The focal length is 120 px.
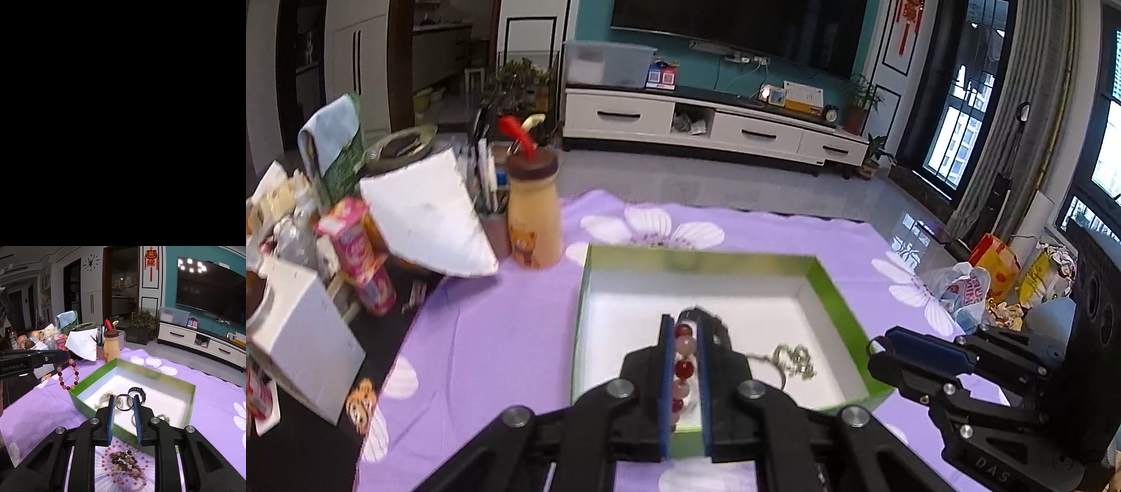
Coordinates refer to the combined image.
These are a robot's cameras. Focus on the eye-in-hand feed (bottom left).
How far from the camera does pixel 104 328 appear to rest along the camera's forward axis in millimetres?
527

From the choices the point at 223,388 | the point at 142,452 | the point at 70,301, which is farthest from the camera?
the point at 70,301

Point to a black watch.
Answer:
(138, 392)

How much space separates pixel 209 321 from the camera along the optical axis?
143.8 centimetres

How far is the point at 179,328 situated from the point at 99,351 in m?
1.500

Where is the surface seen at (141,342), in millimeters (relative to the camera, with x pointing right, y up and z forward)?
(297, 433, 1837)

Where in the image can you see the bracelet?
[68,376]

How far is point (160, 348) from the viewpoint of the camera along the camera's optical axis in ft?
5.704

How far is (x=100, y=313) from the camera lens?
256.7 centimetres

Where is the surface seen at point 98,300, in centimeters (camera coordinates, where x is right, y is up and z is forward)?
(-59.7, 164.4, 239.8)

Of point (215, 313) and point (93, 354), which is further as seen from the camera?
point (215, 313)

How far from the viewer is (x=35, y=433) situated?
0.700ft

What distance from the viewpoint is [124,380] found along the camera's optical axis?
411mm

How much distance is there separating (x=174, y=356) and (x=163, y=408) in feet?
4.622

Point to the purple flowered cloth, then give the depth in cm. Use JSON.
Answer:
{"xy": [212, 401], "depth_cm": 30.7}

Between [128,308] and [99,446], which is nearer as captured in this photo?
[99,446]

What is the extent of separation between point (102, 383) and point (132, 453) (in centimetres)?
23.9

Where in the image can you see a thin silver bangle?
(124, 404)

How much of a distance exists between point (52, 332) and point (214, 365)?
6.452 feet

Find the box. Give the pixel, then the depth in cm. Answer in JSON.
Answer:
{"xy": [93, 376], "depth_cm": 32.9}

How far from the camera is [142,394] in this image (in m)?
0.339

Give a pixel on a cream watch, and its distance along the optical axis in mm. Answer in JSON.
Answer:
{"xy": [106, 396], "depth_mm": 319}

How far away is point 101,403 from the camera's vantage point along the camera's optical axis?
0.310m
